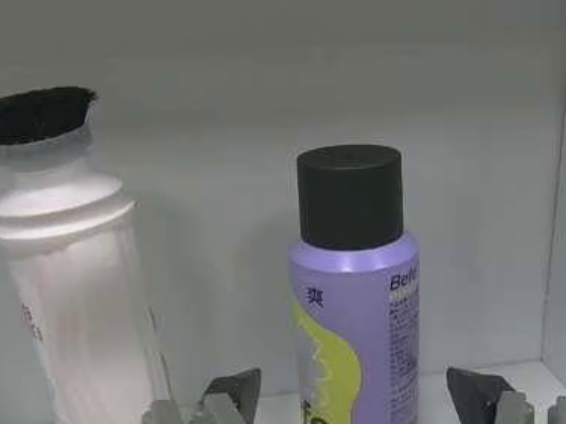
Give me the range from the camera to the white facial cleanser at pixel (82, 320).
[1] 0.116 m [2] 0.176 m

[2] 0.176 m

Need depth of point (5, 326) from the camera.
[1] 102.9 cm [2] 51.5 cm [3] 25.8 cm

[3] 25.8 cm

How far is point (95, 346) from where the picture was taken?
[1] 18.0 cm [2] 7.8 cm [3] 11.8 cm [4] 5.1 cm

[1] 18.0 cm

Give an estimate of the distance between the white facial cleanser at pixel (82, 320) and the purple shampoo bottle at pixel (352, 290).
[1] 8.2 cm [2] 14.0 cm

[1] 8.2 cm

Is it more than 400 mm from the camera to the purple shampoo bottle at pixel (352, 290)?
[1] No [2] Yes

[1] No

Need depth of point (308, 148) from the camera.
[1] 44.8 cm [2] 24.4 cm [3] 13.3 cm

[2] 24.4 cm

